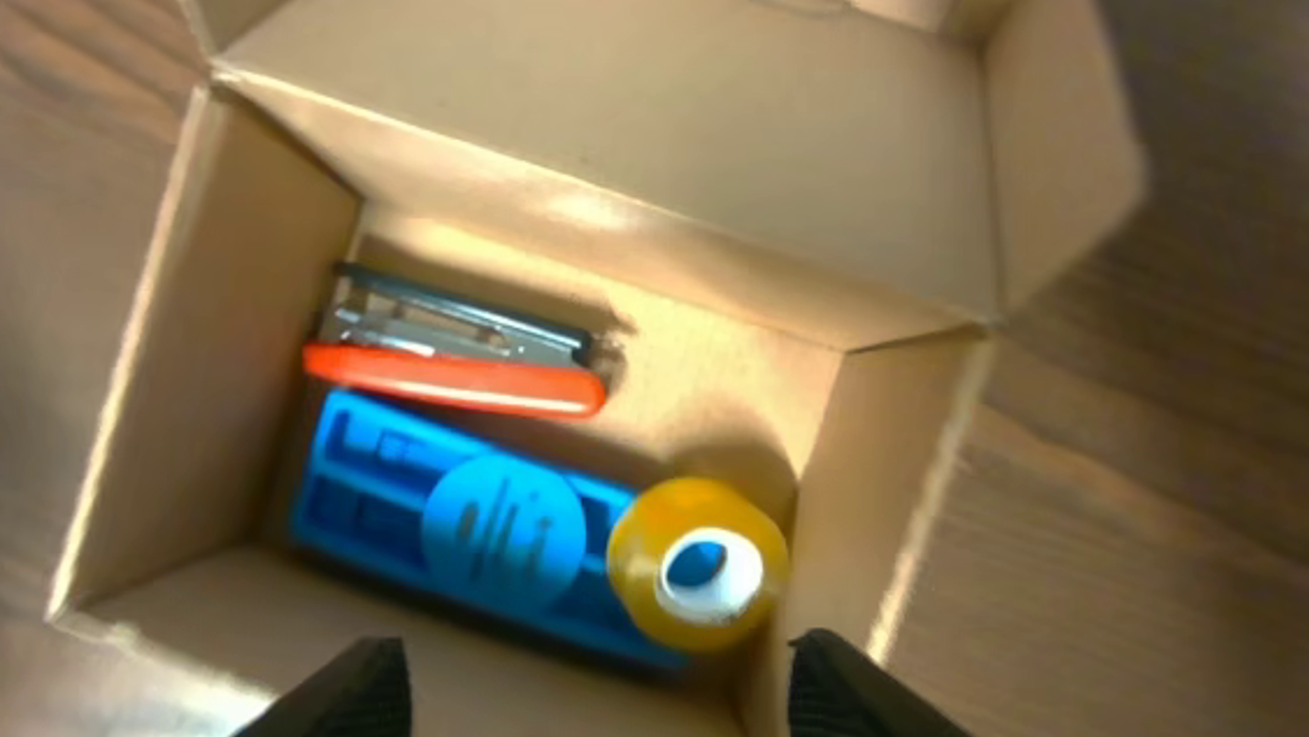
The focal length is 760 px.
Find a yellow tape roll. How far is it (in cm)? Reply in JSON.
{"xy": [689, 514], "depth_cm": 23.7}
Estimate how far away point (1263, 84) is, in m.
0.264
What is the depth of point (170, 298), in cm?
17.9
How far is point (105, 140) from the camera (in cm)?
27.6
